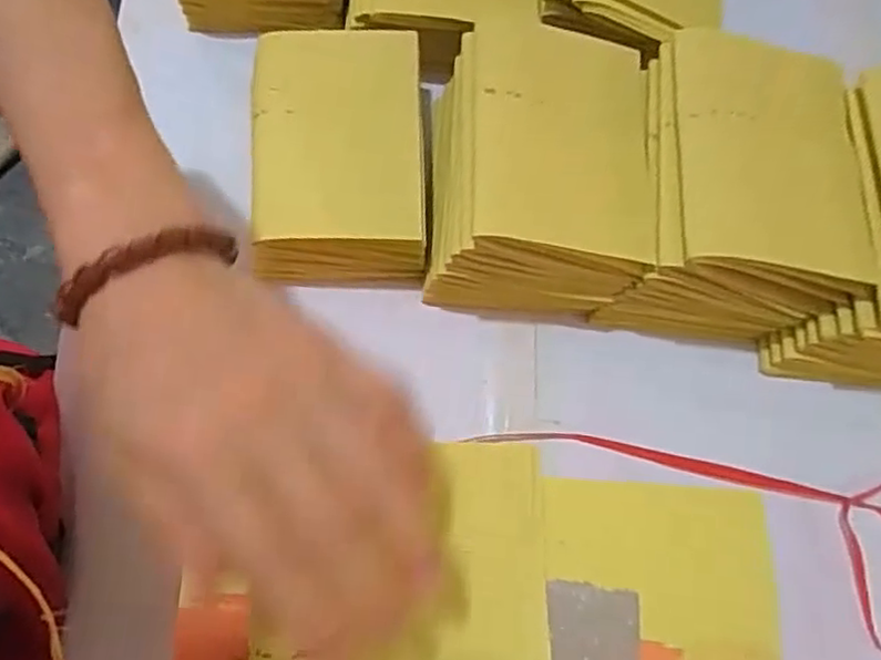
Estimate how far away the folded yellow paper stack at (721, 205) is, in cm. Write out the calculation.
Endpoints: (729, 32), (729, 341)
Physical size ≈ 20.1 cm
Size in pixels = 341 - 32 = 309 px
Focal length ≈ 730 px
Distance = focal length × physical size / size in pixels = 730 × 20.1 / 309 = 47.5 cm
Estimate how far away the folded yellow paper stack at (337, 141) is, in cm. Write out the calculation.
Endpoints: (342, 29), (340, 285)
Physical size ≈ 17.5 cm
Size in pixels = √((342 - 340)² + (285 - 29)²) = 256 px
Distance = focal length × physical size / size in pixels = 730 × 17.5 / 256 = 49.9 cm
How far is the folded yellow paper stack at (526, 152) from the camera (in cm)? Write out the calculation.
Endpoints: (539, 25), (539, 315)
Physical size ≈ 19.2 cm
Size in pixels = 315 - 25 = 290 px
Distance = focal length × physical size / size in pixels = 730 × 19.2 / 290 = 48.3 cm
